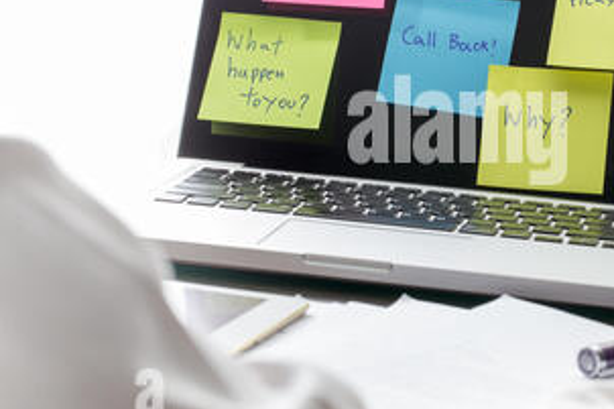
Which sits further from the lens, the pen or the green sticky note located at (271, 72)? The green sticky note
Estimate the green sticky note located at (271, 72)'s real width, not how big it looks in the image. Report lengths in cm. 7.6 cm
distance from camera to the blue sticky note located at (446, 47) in cm? 95.0 cm
